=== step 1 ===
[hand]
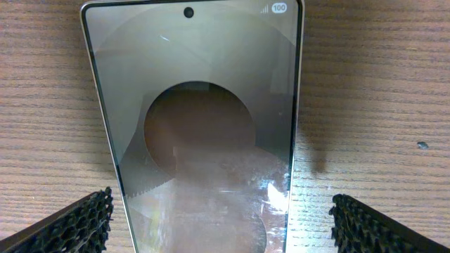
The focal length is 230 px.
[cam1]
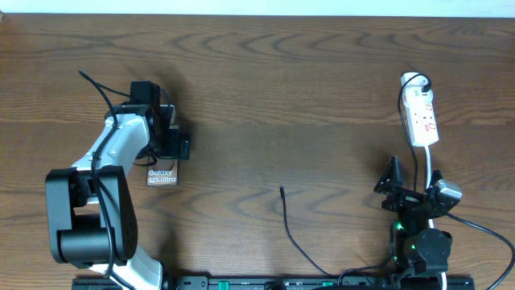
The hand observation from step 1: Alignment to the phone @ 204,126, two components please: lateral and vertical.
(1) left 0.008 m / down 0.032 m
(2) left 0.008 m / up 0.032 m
2

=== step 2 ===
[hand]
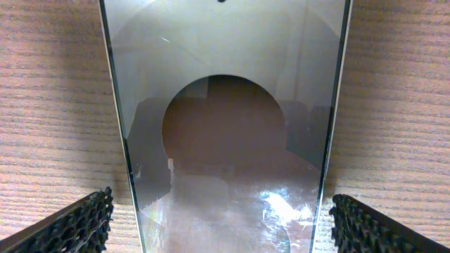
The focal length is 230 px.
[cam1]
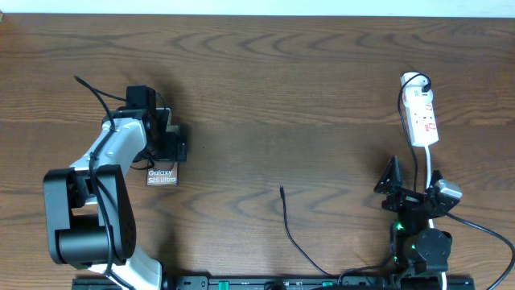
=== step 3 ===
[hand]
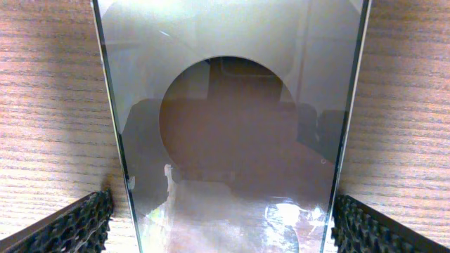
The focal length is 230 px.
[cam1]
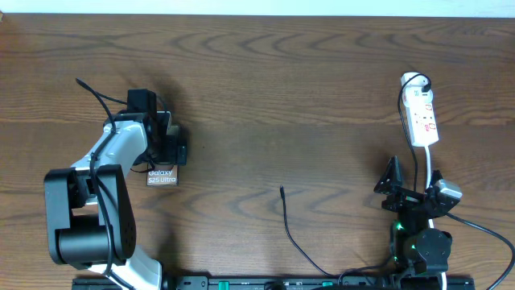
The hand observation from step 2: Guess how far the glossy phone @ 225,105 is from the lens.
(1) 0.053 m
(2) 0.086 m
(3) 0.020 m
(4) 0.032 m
2

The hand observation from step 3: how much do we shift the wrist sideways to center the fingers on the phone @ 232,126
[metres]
right 0.003 m

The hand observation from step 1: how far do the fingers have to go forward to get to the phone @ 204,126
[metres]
0.012 m

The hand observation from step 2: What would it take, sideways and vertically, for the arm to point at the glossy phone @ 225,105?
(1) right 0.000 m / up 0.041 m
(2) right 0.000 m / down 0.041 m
1

